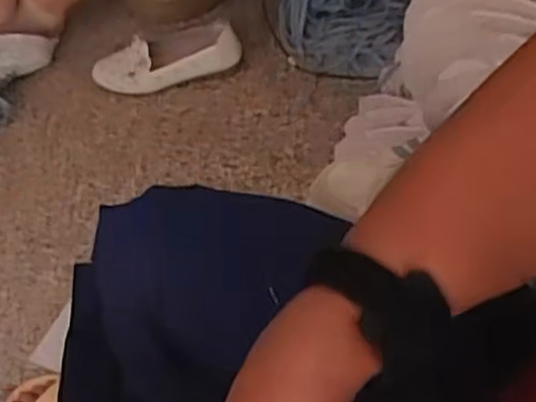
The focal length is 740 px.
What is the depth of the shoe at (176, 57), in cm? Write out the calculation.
Edges: (93, 80), (238, 37)
True size parallel to the image plane ≈ 24.0 cm
Size in the image = √((238 - 93)² + (80 - 37)²) = 151 px
Distance from the camera = focal length × true size / size in the image = 740 × 24.0 / 151 = 117.6 cm
